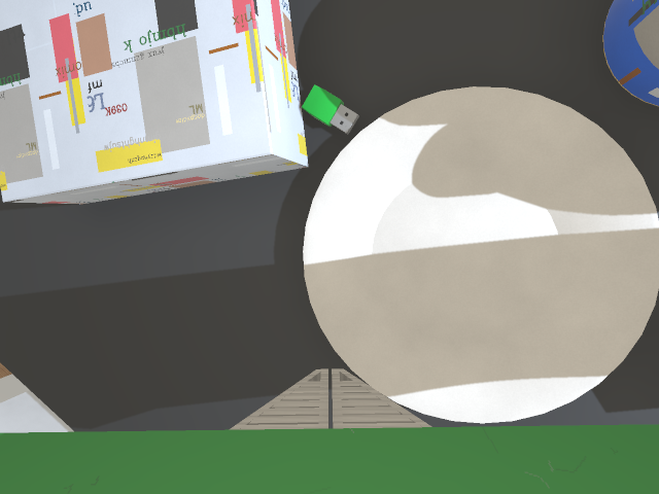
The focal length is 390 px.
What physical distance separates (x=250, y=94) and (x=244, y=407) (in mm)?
197

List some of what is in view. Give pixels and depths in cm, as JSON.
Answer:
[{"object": "plug", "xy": [330, 109], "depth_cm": 21.9}, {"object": "box", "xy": [144, 96], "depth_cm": 19.6}, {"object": "plate", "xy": [482, 254], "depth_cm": 20.9}]

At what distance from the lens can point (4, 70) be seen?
0.718 ft

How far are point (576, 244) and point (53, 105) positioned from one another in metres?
0.286

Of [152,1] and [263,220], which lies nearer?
[152,1]

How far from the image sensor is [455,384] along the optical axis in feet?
0.690

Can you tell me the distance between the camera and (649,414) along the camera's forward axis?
0.198 m

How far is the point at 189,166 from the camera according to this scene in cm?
19.3

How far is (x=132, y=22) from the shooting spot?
0.195m

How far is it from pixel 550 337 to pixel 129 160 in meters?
0.237

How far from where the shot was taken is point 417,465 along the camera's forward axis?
62 millimetres

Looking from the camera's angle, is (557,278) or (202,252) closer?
(557,278)

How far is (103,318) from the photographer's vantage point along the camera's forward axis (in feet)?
0.936

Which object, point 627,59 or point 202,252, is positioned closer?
point 627,59

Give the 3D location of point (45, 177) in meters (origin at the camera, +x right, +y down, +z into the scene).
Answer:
(-0.160, -0.039, 0.218)

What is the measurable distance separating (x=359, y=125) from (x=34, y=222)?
0.258 meters

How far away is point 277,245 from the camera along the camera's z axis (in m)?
0.244

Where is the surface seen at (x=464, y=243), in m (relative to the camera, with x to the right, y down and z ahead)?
(0.074, -0.002, 0.210)
